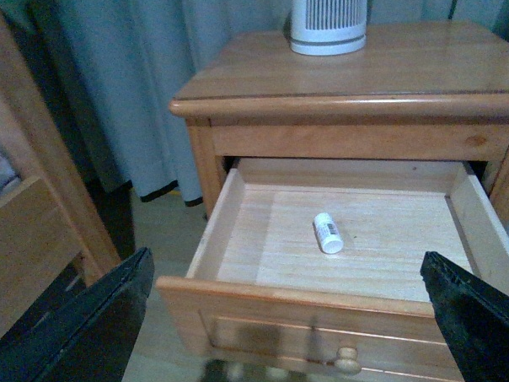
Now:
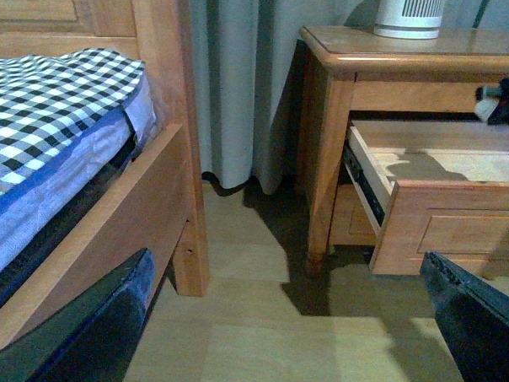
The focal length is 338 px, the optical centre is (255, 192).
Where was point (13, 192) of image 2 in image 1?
out of view
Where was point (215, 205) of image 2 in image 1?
hidden
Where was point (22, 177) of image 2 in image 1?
out of view
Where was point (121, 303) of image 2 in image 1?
on the gripper
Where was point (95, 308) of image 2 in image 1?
on the gripper
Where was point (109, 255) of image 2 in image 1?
out of view
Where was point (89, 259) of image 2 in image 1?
out of view
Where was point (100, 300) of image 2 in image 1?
on the gripper
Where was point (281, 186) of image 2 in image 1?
hidden
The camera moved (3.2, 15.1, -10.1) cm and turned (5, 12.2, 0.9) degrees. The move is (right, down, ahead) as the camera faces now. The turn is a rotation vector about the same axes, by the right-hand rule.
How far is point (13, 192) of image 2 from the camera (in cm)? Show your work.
Same point in image 1: out of view, so can't triangulate
Depth: about 23.3 cm
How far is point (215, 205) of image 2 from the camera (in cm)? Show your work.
Same point in image 1: hidden, so can't triangulate
Depth: about 105.3 cm
